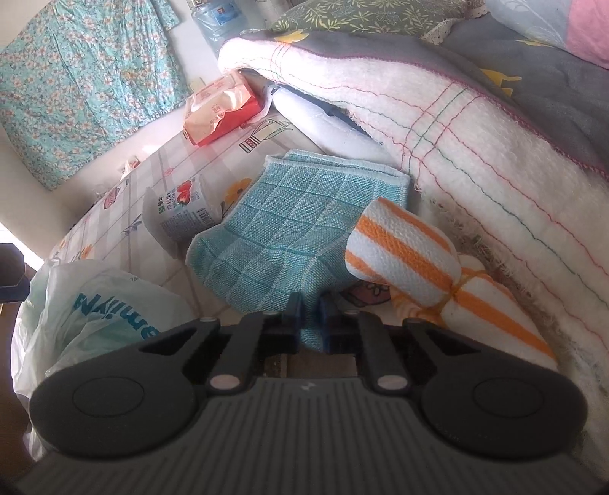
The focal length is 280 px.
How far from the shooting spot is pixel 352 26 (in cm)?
27.8

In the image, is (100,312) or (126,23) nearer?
(100,312)

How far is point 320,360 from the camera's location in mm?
144

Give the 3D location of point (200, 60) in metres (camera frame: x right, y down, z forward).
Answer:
(-0.670, -1.050, 1.449)

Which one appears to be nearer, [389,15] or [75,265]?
[75,265]

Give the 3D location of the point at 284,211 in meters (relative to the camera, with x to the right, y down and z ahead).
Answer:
(-0.015, -0.012, 0.180)

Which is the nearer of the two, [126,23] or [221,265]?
[221,265]

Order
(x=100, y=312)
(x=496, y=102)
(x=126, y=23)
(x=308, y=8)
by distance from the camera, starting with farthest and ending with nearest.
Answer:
(x=126, y=23) > (x=308, y=8) > (x=100, y=312) > (x=496, y=102)

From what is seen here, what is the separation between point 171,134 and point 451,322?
1.927m

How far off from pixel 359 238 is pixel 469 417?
85mm

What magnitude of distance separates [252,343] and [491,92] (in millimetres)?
178

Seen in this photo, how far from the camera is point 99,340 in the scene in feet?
0.427

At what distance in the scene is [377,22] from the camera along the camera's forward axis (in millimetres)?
270

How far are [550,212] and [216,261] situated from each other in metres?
0.183

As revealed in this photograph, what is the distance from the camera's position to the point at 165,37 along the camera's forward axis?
124.3 cm

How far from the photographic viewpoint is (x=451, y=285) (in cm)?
10.0

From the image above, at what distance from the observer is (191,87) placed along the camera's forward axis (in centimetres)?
153.0

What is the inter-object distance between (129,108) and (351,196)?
181.8 centimetres

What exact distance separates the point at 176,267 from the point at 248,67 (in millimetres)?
332

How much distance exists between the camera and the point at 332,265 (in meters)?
0.135

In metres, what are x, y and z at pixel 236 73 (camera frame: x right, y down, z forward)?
(-0.116, -0.255, 0.406)

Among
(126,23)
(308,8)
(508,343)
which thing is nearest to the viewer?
(508,343)

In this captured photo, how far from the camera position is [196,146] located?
1.316 feet
